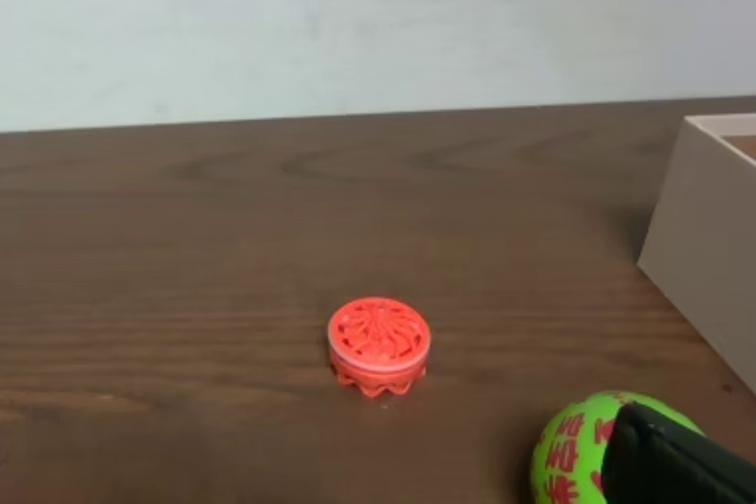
Operator: Is it an upward or downward move in the gripper's image to point at the green ball at (571, 445)?
Robot: down
Operator: Which way should I jog the tool to line it up with the green ball at (571, 445), left or right?
Robot: right
Operator: How big is the sideways gap from the hand to the orange disc at (377, 329), and which way?
Robot: right by 4.5 centimetres
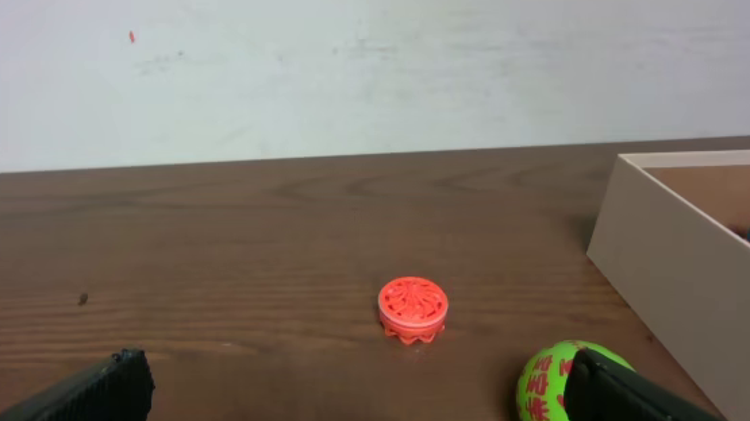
Operator: Is it an upward or downward move in the gripper's image to point at the green ball at (541, 386)?
Robot: down
Operator: Which way should I jog the tool to line it up with the green ball at (541, 386), left or right?
Robot: right
Operator: How big is the sideways gap from the hand to the orange disc at (411, 298), and which way?
Robot: right by 4.5 centimetres
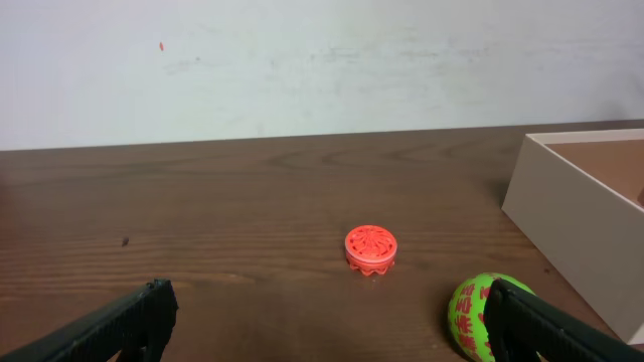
Operator: Is it an upward or downward move in the gripper's image to point at the green ball at (468, 300)?
Robot: down
Operator: Which way should I jog the tool to line it up with the green ball at (468, 300), left or right?
Robot: right
Operator: How big is the sideways gap from the hand to the orange disc at (369, 241), and which way?
Robot: right by 4.5 centimetres
